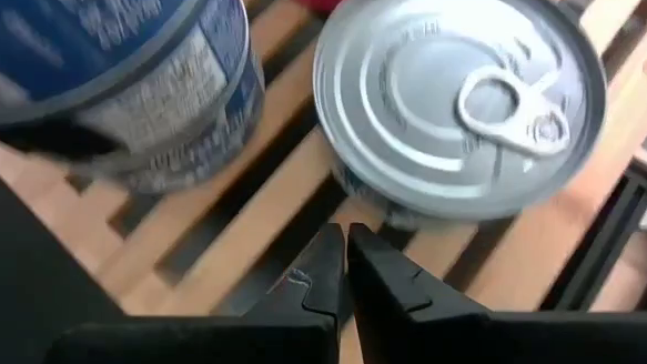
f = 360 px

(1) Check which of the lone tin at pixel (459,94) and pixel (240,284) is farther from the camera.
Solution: pixel (240,284)
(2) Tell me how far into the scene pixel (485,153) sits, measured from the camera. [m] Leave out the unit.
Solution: 0.104
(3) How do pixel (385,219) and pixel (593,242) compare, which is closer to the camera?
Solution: pixel (385,219)
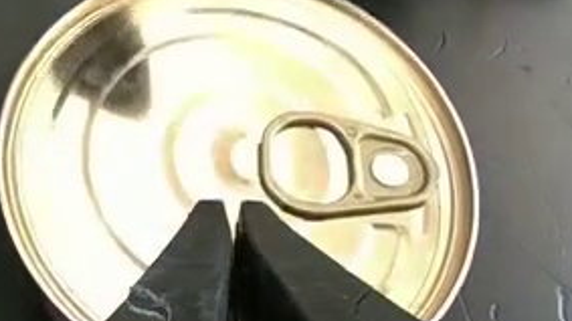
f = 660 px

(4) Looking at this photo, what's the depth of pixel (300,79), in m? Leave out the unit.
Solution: 0.142
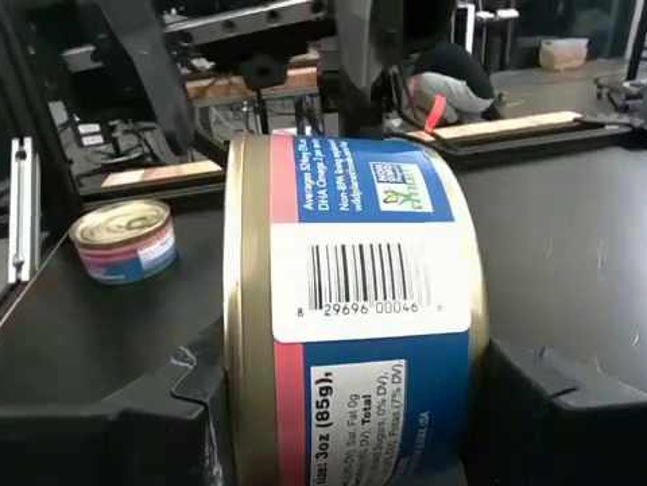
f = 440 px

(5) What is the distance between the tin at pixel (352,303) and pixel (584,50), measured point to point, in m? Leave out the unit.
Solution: 5.529
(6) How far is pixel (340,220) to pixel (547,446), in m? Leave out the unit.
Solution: 0.046
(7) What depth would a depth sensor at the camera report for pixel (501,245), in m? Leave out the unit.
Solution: 0.381
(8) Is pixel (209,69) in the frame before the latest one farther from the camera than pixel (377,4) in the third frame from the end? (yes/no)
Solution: yes
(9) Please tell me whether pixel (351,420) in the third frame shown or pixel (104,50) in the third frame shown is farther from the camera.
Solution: pixel (104,50) in the third frame shown
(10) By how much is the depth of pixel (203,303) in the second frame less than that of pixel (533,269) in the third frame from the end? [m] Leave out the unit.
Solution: 0.051
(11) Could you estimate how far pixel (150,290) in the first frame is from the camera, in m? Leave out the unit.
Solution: 0.128
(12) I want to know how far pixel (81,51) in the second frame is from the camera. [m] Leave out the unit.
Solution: 0.131
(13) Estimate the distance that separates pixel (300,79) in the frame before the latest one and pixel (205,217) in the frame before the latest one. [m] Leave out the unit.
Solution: 0.053
